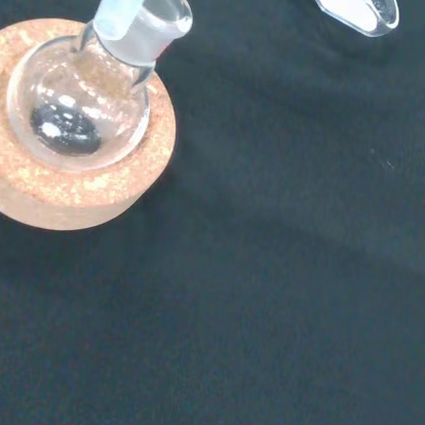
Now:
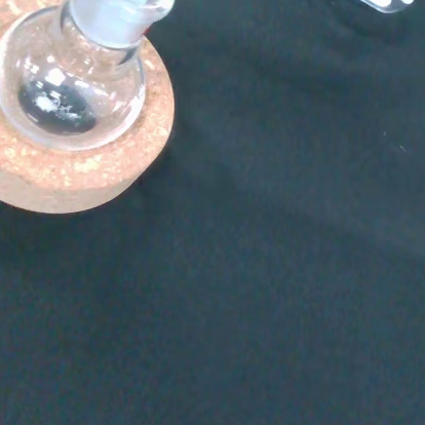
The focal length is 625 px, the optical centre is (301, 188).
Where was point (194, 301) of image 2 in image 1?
[195, 312]
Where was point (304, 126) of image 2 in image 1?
[296, 145]
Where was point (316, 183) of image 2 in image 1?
[309, 198]
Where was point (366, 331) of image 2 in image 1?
[360, 339]
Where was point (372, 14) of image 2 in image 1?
[358, 38]
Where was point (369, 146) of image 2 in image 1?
[358, 162]
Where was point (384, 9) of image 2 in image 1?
[370, 33]
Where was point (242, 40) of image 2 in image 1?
[237, 64]
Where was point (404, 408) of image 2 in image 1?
[397, 412]
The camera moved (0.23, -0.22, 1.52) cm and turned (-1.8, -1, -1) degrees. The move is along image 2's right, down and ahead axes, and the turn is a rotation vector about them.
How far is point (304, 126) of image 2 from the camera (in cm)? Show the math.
Match in image 1: (296, 145)
Lens distortion: small
With the camera's turn undone = (296, 145) rotated by (1.8, 1, 1) degrees = (308, 125)
Shift in x = 308 - 304 = 4 px, too small to triangulate
Estimated depth ≈ 31.2 cm
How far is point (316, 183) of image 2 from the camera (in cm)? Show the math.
Match in image 1: (309, 198)
Lens distortion: small
With the camera's turn undone = (309, 198) rotated by (1.8, 1, 1) degrees = (320, 179)
Shift in x = 320 - 316 = 4 px, too small to triangulate
Estimated depth ≈ 30.5 cm
